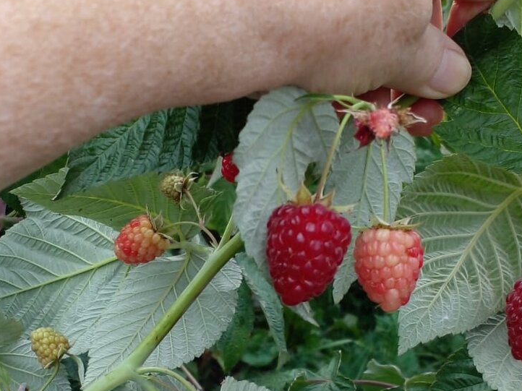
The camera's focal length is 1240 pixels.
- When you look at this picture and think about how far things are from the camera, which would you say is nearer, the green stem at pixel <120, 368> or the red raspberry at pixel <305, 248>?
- The red raspberry
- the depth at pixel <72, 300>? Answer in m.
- 0.465 m
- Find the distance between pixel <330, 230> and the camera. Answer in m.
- 0.322 m
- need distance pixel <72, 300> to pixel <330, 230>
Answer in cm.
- 16.6 cm
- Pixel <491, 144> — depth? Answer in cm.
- 37.2 cm
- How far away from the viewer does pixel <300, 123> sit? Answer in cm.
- 33.4 cm
